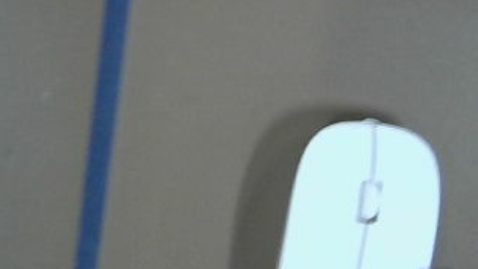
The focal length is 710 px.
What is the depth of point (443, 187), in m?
0.291
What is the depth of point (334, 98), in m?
0.283
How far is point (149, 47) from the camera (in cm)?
28.0
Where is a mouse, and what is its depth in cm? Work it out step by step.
Location: (364, 201)
Endpoints: (284, 236), (430, 265)
Size in the image = √((430 - 284)² + (265 - 236)²) = 149 px
Physical size ≈ 6.1 cm
Distance from the camera = focal length · physical size / size in the image = 710 · 6.1 / 149 = 29.1 cm
